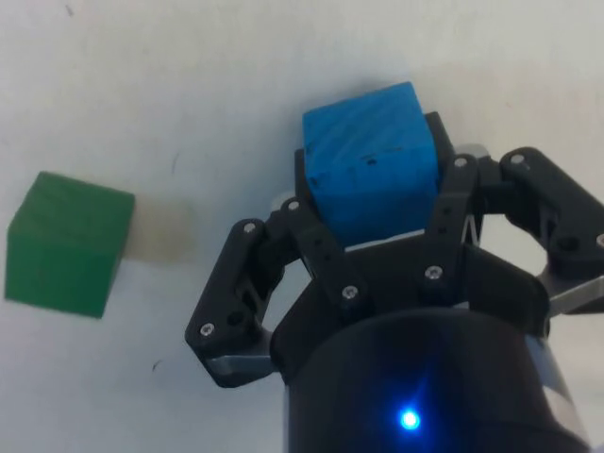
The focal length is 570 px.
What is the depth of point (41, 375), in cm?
41.4
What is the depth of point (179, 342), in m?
0.395
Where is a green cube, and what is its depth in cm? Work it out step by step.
Pixel: (68, 230)
Endpoints: (48, 308), (81, 181)
Apparent size = √((81 - 48)² + (308 - 181)²) = 131 px
True size ≈ 6.8 cm
Depth = focal length · true size / apparent size = 570 · 6.8 / 131 = 29.6 cm
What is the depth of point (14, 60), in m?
0.264
